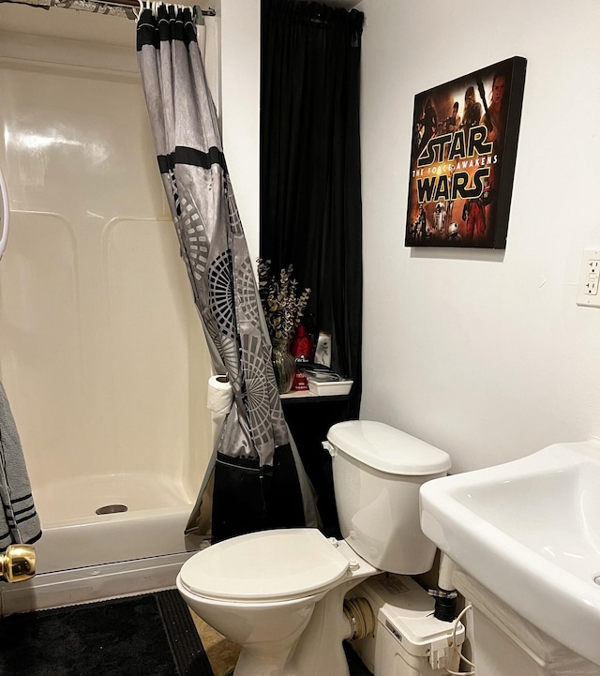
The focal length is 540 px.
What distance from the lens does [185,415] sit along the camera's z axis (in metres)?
2.67

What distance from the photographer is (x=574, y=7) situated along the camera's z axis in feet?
4.01

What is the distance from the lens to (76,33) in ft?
7.27

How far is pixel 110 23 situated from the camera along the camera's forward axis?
2.11m

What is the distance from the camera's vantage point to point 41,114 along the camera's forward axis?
2.33 meters

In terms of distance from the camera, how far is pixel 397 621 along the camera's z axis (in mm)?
1583

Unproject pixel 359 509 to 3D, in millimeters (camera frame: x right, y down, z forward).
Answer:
(181, 522, 1657)

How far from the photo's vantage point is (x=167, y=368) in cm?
264

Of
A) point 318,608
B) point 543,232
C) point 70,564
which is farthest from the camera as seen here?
point 70,564

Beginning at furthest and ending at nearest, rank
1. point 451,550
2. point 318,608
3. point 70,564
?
point 70,564 > point 318,608 > point 451,550

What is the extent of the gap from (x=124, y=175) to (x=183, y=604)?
1.82 metres

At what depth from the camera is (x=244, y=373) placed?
1.88m

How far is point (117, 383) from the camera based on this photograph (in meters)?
2.59

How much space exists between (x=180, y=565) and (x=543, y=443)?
55.3 inches

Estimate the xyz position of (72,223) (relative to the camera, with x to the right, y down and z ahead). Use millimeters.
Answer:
(-1010, -508, 2422)

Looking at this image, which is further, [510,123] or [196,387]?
[196,387]

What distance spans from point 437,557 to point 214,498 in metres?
0.77

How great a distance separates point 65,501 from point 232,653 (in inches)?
42.4

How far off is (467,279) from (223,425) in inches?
37.9

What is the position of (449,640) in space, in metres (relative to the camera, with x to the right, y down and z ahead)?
(0.42, 0.85, 1.52)

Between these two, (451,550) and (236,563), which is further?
(236,563)

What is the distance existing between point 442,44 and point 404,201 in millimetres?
477
